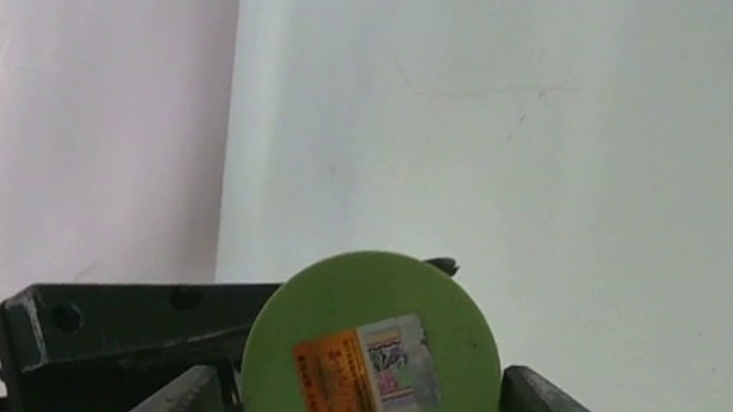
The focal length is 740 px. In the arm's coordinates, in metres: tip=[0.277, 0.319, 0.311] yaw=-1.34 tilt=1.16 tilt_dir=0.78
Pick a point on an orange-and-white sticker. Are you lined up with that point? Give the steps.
Orange-and-white sticker: pixel (366, 371)
Going straight down, the gripper lands at: (360, 381)
Error right in the picture ≈ 0.010 m
Error up in the picture ≈ 0.003 m
Picture right, in the arm's axes = (cos(yaw), sin(yaw)) = (cos(-1.34), sin(-1.34)) = (0.229, -0.973)
Picture up, in the arm's axes = (-sin(yaw), cos(yaw)) = (0.973, 0.229)
Move = error right × picture right + error up × picture up = 0.010 × (0.229, -0.973) + 0.003 × (0.973, 0.229) = (0.005, -0.009) m
New position = tip + move = (0.277, 0.319) + (0.005, -0.009) = (0.282, 0.310) m
Distance to move = √(0.005² + (-0.009)²) = 0.010 m
Lined up (within 0.02 m)? 0.010 < 0.02, so yes
